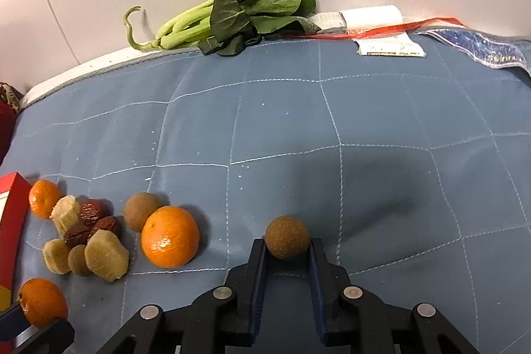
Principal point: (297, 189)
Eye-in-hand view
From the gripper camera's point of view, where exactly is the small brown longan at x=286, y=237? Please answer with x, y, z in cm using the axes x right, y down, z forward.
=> [0.0, 2.4, 10.8]
